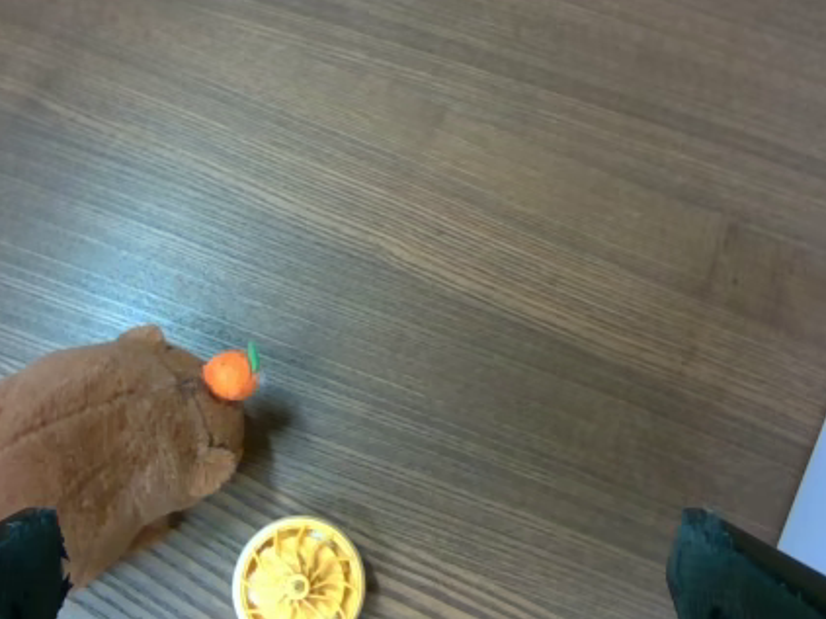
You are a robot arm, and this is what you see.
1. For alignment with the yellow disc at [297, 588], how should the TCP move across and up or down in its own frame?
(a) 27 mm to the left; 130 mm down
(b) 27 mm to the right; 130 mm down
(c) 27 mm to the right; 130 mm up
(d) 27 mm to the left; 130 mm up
(a)
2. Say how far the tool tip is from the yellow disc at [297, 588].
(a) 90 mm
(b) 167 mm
(b)
